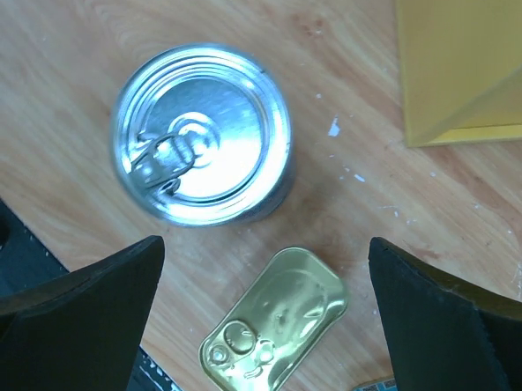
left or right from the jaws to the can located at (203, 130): left
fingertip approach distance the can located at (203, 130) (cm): 5
